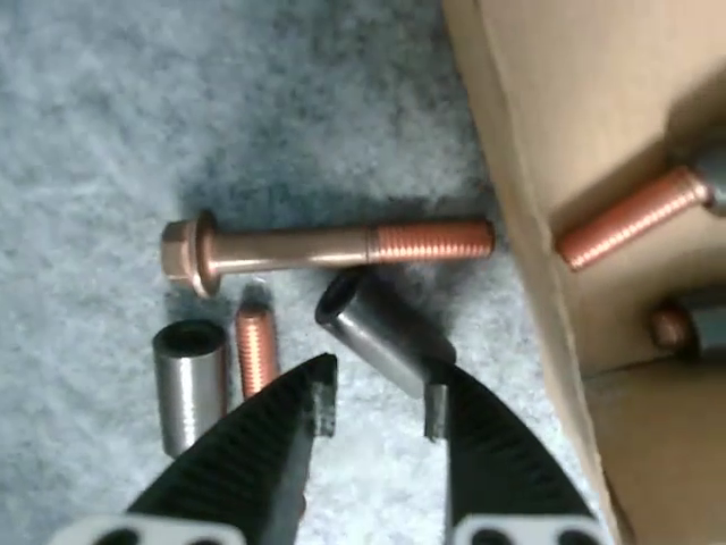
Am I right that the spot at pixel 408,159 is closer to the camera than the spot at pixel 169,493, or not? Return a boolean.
false

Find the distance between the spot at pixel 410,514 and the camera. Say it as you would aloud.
one hundred fifty millimetres

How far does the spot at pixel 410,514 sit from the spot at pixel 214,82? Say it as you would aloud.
one hundred twenty-six millimetres

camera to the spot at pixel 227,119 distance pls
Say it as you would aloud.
one hundred three millimetres

